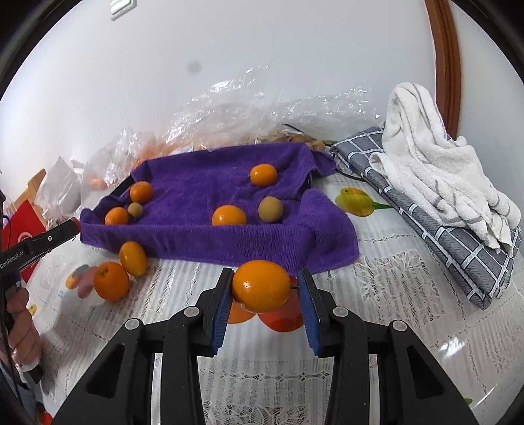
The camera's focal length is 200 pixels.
Query: Find the true width of the orange at (261,283). In cm, please.
Result: 3.1 cm
Query: What is the depth value of the towel at (315,236)? In cm, please.
Result: 16.0 cm
Query: What distance separates the towel at (315,236) from the orange at (261,283)? In cm, please.
Result: 7.7 cm
